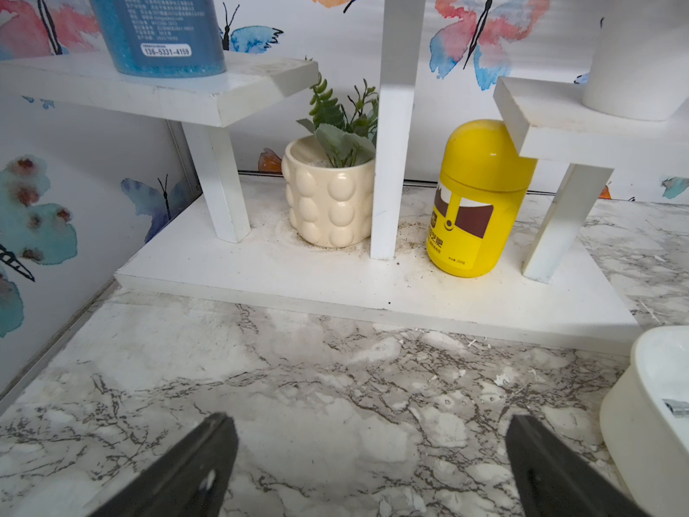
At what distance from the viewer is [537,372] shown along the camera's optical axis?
21.4 cm

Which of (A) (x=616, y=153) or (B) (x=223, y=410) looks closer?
(A) (x=616, y=153)

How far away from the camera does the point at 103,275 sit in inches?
13.68

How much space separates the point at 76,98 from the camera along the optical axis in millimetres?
187

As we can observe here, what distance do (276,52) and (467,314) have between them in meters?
0.393

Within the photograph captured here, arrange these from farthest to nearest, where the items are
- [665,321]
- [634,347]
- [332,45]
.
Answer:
[332,45] > [665,321] > [634,347]

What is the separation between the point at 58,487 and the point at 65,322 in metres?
0.188

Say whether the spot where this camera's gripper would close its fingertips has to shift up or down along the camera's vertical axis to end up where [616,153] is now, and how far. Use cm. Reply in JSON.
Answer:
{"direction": "up", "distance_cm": 10.2}

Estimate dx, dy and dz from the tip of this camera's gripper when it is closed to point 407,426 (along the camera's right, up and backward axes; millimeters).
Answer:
(34, -53, -95)

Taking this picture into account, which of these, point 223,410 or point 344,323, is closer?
point 223,410

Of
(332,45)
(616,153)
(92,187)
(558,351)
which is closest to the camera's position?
(616,153)

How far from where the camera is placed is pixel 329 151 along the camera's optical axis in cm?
28.1

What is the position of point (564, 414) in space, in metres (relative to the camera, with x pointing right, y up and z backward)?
(0.157, -0.104, -0.191)

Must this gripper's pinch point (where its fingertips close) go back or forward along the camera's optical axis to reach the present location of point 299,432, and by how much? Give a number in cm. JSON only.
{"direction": "forward", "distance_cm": 9.4}

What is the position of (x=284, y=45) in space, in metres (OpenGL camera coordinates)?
(-0.077, 0.262, -0.395)

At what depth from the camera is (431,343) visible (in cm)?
23.5

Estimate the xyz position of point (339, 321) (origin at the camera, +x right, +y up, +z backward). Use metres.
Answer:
(-0.003, -0.051, -0.252)

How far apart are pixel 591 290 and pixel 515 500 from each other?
0.654ft

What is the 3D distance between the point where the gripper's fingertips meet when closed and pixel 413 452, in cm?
11.0

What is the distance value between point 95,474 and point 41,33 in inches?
13.54

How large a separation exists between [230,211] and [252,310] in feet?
0.297

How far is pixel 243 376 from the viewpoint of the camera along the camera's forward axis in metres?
0.218

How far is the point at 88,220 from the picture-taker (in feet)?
1.088

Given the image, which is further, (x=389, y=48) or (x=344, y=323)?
(x=344, y=323)

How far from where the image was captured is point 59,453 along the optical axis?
0.185m

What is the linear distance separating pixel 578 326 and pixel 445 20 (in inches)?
14.69

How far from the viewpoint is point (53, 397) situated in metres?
0.210
